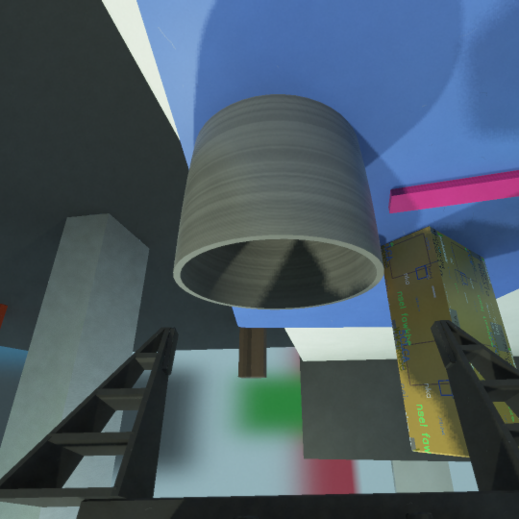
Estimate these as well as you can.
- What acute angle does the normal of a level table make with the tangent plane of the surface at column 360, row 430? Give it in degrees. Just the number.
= 0
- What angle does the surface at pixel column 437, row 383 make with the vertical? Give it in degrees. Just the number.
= 0
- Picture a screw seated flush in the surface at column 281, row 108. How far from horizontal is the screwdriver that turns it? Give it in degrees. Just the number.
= 4
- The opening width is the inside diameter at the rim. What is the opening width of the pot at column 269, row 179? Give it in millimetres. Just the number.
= 94
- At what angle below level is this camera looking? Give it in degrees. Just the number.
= 24
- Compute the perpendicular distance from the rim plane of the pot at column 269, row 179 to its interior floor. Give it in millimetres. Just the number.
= 72
